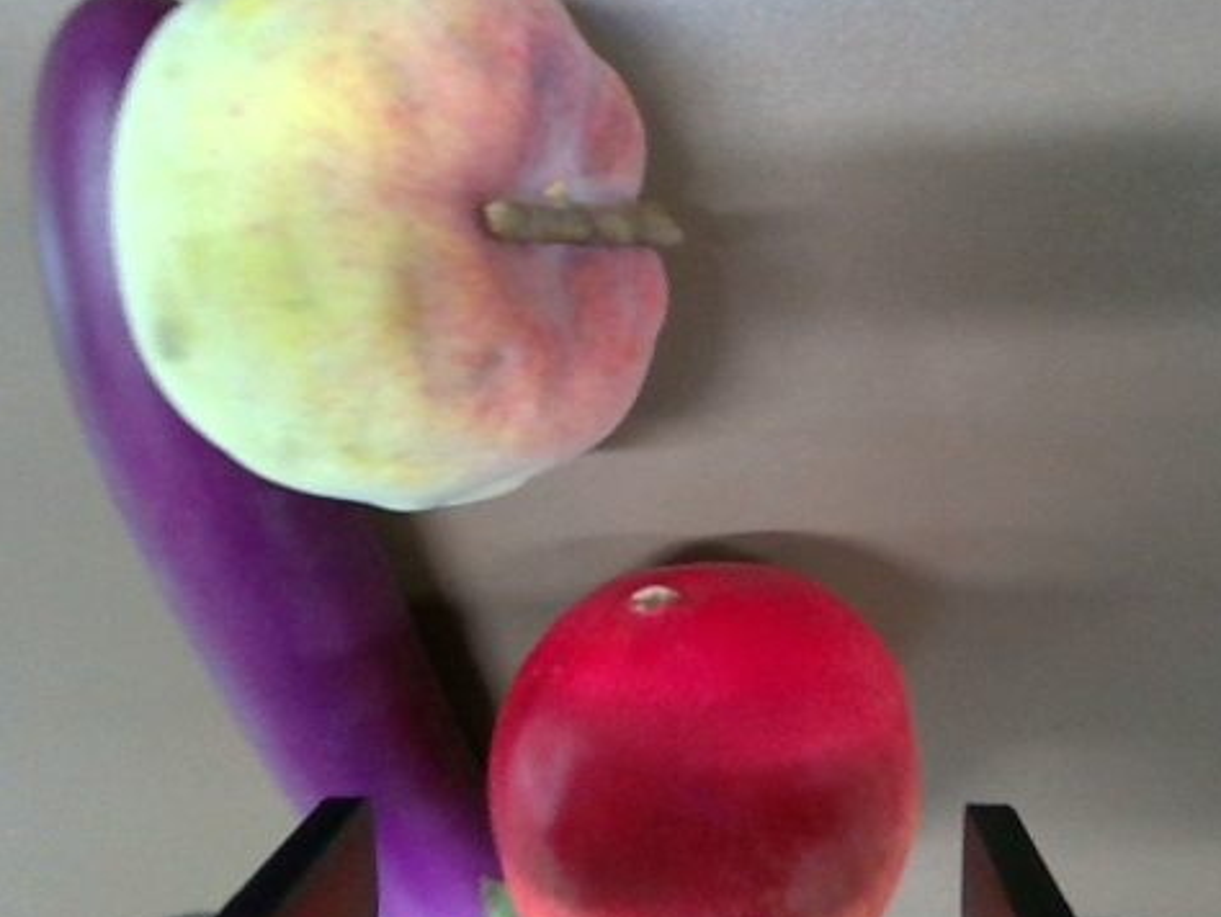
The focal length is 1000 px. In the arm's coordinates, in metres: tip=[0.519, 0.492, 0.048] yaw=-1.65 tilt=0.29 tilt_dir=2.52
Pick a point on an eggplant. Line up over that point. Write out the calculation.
Eggplant: at (279, 586)
Going straight down, the gripper lands at: (680, 825)
Offset right in the picture: about -0.079 m
Offset up in the picture: about 0.029 m
Picture right, in the arm's axes = (cos(yaw), sin(yaw)) = (cos(-1.65), sin(-1.65)) = (-0.079, -0.997)
Picture up, in the arm's axes = (-sin(yaw), cos(yaw)) = (0.997, -0.079)
Move = offset right * picture right + offset up * picture up = -0.079 * (-0.079, -0.997) + 0.029 * (0.997, -0.079) = (0.035, 0.076) m
Goal = tip + move = (0.519, 0.492) + (0.035, 0.076) = (0.554, 0.568) m
Distance to move = sqrt(0.035^2 + 0.076^2) = 0.084 m
Lined up already (within 0.02 m)? 0.084 >= 0.02, so no
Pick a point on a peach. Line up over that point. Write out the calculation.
Peach: at (331, 117)
Going straight down, the gripper lands at: (680, 825)
Offset right in the picture: about -0.034 m
Offset up in the picture: about 0.112 m
Picture right, in the arm's axes = (cos(yaw), sin(yaw)) = (cos(-1.65), sin(-1.65)) = (-0.079, -0.997)
Picture up, in the arm's axes = (-sin(yaw), cos(yaw)) = (0.997, -0.079)
Move = offset right * picture right + offset up * picture up = -0.034 * (-0.079, -0.997) + 0.112 * (0.997, -0.079) = (0.114, 0.025) m
Goal = tip + move = (0.519, 0.492) + (0.114, 0.025) = (0.633, 0.517) m
Distance to move = sqrt(0.114^2 + 0.025^2) = 0.117 m
Lined up already (within 0.02 m)? 0.117 >= 0.02, so no
